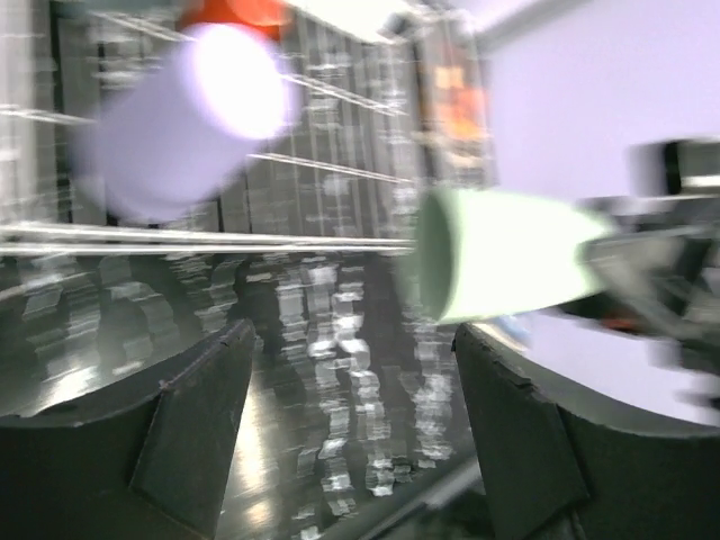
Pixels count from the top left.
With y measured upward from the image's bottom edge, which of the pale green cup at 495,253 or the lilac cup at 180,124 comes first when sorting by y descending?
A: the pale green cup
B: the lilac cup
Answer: B
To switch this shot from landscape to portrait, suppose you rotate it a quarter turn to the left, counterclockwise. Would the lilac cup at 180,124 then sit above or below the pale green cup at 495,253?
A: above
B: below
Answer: B
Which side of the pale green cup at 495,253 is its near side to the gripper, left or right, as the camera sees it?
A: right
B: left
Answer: B
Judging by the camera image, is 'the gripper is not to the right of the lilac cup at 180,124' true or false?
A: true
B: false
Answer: B
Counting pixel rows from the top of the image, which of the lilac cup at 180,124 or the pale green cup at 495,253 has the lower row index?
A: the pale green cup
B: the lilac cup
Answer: B
